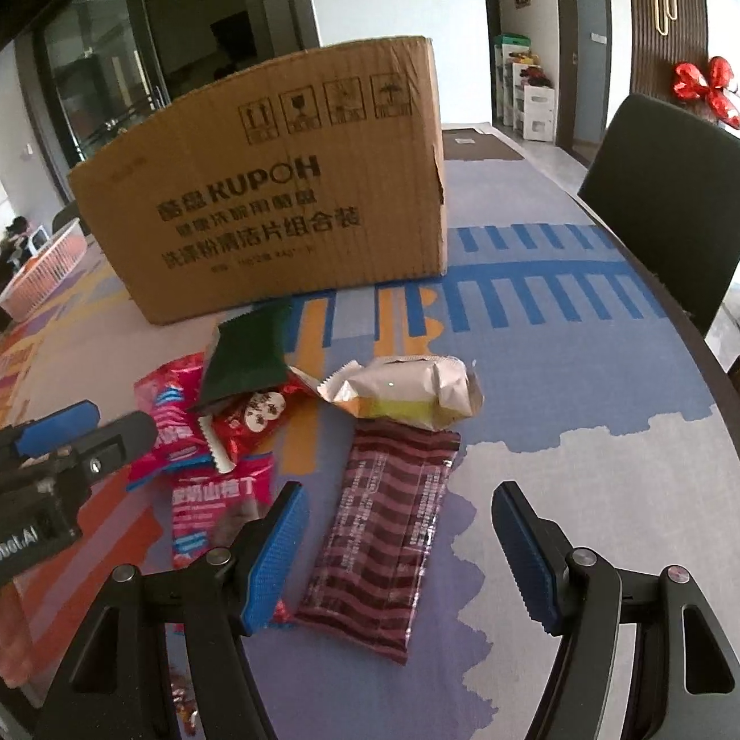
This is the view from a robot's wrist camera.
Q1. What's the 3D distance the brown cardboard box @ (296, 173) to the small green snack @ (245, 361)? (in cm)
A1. 10.0 cm

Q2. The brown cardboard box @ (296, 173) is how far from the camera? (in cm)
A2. 14.8 cm

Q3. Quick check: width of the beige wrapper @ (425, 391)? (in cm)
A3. 2.6 cm

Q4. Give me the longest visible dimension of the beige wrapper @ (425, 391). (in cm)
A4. 6.2 cm

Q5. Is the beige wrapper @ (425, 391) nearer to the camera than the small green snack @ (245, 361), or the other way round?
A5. the beige wrapper

